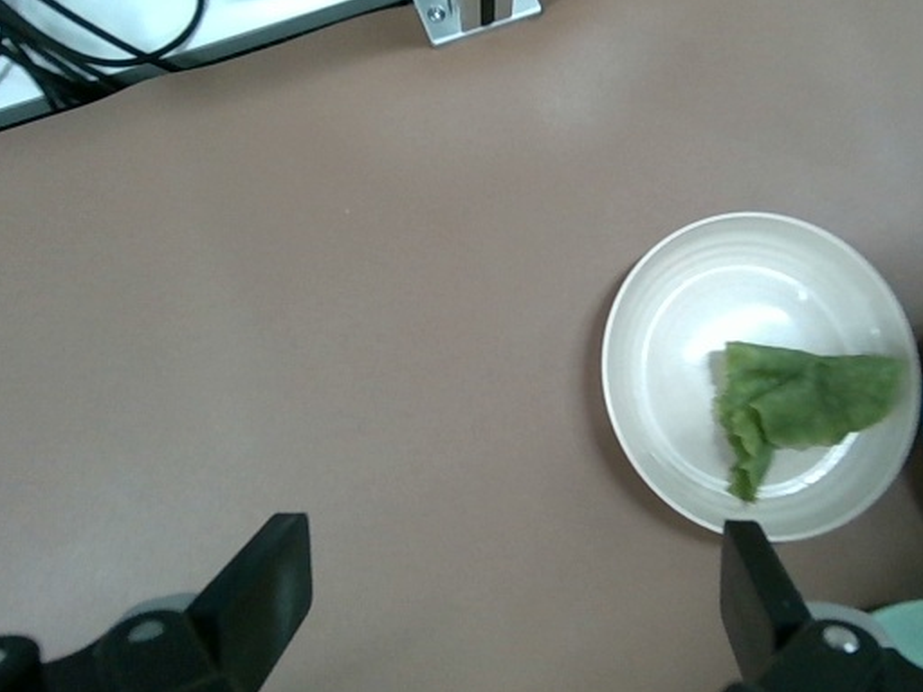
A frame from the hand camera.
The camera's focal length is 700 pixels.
### tcp to the beige plate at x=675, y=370 along the approach axis, how far
Report lengths in cm.
27.2

### Camera distance of the lettuce? Report lengths in cm.
41.9

### sideways offset the lettuce vs gripper
Report lengths in cm. Positive means right.
+15.3

### Relative to the TCP, is the beige plate off to the right?
Yes.

